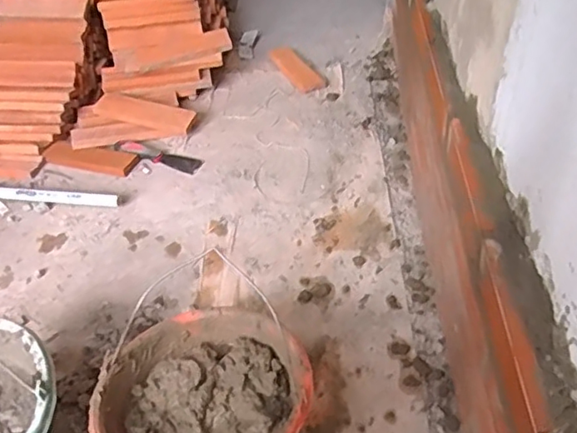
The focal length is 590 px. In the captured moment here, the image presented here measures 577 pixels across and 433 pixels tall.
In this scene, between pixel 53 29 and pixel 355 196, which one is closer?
pixel 355 196

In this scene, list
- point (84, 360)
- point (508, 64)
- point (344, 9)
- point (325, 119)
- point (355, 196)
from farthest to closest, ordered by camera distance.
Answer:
1. point (344, 9)
2. point (325, 119)
3. point (355, 196)
4. point (84, 360)
5. point (508, 64)

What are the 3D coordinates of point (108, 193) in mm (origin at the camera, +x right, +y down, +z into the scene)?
(-362, -46, 1177)

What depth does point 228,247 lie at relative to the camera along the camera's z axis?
106.8 centimetres

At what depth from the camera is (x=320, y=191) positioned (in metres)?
1.176

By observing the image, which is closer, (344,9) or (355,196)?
(355,196)

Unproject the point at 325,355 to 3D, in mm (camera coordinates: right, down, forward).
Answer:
(55, 210, 881)

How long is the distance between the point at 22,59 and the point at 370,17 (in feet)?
3.301

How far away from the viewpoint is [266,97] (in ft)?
4.807

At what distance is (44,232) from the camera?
113.0 centimetres

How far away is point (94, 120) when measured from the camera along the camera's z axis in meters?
1.357

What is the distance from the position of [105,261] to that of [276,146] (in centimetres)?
46.1

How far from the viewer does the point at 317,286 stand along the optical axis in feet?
3.235

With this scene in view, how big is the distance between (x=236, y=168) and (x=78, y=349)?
0.508 m

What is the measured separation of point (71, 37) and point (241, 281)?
0.819 meters

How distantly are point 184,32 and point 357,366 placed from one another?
38.16 inches

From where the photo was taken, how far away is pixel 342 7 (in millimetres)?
1922

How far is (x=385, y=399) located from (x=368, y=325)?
13.0cm

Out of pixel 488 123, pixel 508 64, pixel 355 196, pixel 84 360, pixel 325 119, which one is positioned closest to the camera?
pixel 508 64

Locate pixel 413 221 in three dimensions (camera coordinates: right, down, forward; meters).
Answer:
(0.238, 0.010, 1.113)

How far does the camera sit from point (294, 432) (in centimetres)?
60.7

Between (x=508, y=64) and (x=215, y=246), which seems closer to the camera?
(x=508, y=64)

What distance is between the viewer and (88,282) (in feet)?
3.382
